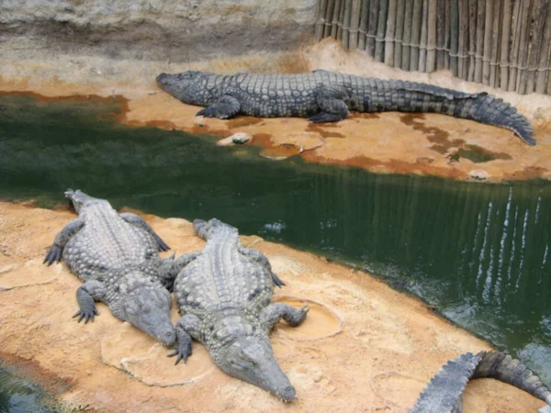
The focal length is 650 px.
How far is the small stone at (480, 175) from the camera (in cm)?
758.2
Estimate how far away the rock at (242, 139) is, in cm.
851.6
